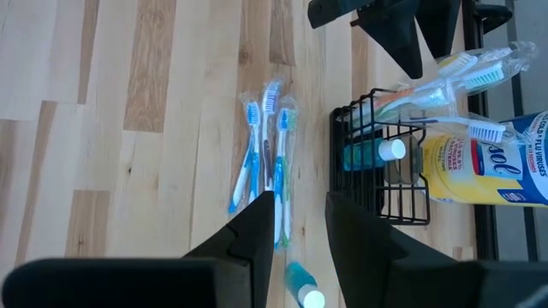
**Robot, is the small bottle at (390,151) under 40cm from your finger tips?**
yes

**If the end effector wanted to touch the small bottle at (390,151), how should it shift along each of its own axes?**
right by 11.9cm, then down by 4.9cm, then forward by 19.6cm

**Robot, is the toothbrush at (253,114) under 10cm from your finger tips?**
no

